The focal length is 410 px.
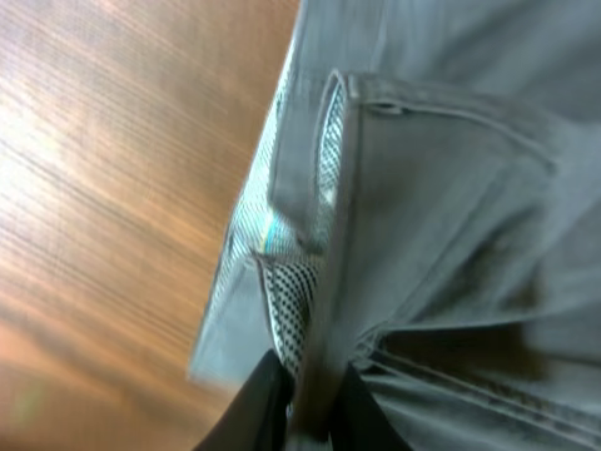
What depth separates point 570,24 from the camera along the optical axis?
18.0 cm

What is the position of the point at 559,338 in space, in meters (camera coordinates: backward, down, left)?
(-0.251, 0.072, -0.163)

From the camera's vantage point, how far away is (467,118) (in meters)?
0.195

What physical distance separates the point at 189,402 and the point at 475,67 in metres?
0.253

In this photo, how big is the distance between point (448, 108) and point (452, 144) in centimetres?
1.8

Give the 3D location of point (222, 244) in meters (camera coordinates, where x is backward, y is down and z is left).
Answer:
(-0.216, 0.010, 0.041)

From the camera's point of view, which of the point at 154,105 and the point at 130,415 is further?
the point at 130,415

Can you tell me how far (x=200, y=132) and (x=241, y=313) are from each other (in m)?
0.102

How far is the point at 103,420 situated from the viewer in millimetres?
261

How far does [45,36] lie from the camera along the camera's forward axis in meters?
0.168

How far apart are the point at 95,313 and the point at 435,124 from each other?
0.676 ft

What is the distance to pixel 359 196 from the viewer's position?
20.2cm

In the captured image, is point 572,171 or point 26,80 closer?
point 26,80

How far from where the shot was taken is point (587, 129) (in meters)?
0.201

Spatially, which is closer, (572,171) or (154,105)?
(154,105)

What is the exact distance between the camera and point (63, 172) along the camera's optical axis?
192mm

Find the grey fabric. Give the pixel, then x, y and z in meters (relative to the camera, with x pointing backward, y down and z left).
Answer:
(496, 188), at (-0.210, -0.019, -0.103)

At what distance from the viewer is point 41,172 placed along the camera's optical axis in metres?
0.191
